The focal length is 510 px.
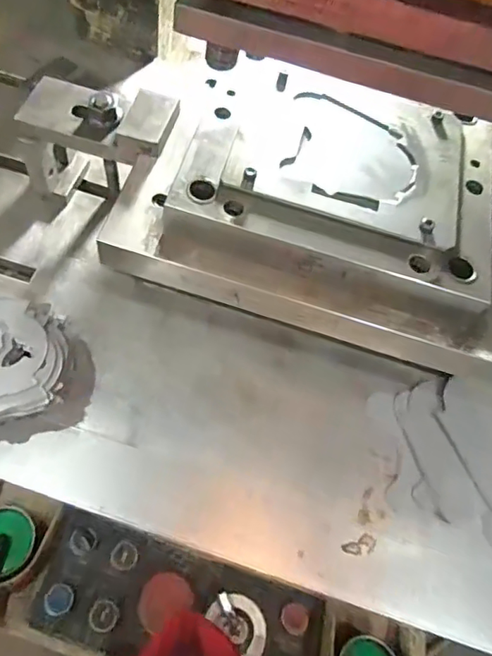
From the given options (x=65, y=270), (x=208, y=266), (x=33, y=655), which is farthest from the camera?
(x=33, y=655)

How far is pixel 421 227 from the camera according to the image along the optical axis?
0.510 meters

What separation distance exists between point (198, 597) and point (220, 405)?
20.7cm

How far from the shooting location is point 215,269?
20.34 inches

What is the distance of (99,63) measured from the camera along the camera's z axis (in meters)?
0.877

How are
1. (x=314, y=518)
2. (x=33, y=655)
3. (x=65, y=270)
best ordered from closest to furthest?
(x=314, y=518)
(x=65, y=270)
(x=33, y=655)

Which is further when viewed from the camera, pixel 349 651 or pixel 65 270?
pixel 65 270

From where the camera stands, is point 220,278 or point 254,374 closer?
point 220,278

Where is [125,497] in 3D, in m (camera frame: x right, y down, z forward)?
(-0.129, 0.179, 0.558)

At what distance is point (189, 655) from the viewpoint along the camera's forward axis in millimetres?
474

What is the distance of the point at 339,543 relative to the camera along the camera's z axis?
1.885 feet

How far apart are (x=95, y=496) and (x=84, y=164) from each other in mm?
444

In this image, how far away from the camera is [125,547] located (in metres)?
0.594

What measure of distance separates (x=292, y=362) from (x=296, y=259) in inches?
6.58

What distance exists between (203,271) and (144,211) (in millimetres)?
92

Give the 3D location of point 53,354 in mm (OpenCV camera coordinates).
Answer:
(-194, 26, 507)

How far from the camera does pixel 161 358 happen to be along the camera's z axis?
61.5 cm

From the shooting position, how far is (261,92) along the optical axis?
1.840ft

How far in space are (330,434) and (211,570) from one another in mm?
205

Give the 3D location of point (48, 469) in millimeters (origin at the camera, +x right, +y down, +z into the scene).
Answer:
(-212, 150, 552)

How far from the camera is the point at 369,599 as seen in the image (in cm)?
55.6

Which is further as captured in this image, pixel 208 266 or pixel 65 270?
pixel 65 270

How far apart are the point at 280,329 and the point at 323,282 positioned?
0.448ft
